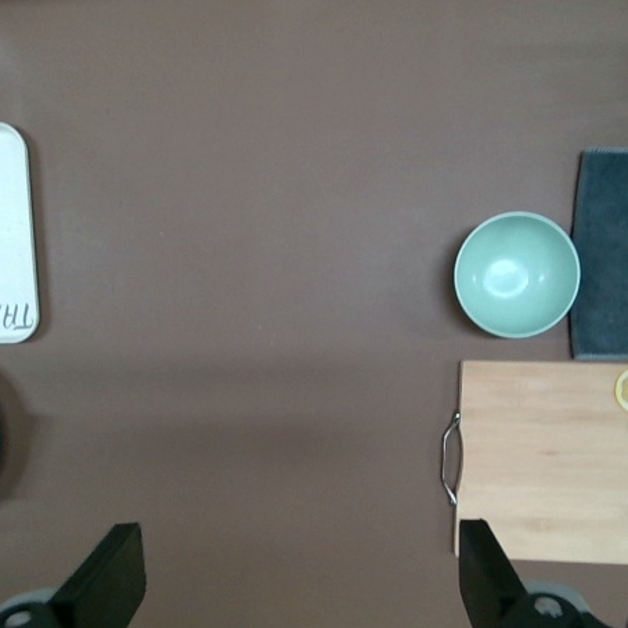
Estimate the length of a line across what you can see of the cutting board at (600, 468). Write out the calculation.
Physical size: about 23.5 cm
Edge pixels: (596, 561), (606, 364)
Size in pixels = sqrt((606 - 596)^2 + (561 - 364)^2) = 197 px
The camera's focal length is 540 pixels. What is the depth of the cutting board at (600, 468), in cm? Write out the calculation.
Depth = focal length * physical size / size in pixels = 540 * 23.5 / 197 = 64.4 cm
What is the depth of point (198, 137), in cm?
63.1
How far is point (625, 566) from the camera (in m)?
0.632
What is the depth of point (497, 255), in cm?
60.6
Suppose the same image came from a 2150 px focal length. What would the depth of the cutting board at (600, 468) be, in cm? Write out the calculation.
Depth = focal length * physical size / size in pixels = 2150 * 23.5 / 197 = 256.5 cm
